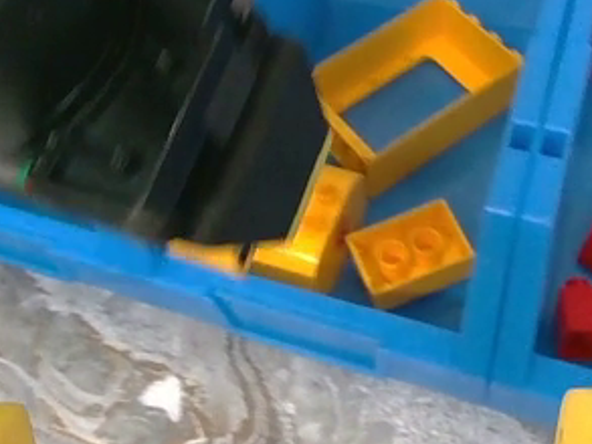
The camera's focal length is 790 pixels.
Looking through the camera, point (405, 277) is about 35cm away.
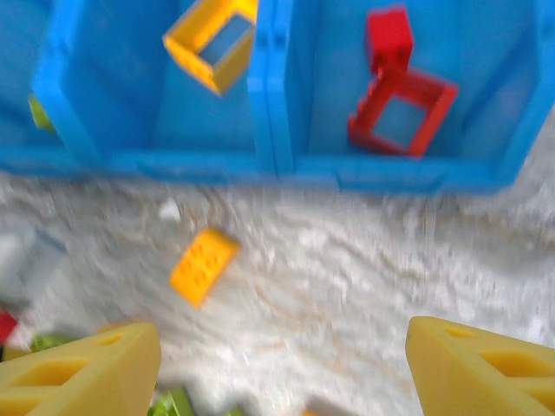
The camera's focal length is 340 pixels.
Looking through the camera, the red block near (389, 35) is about 27cm away.
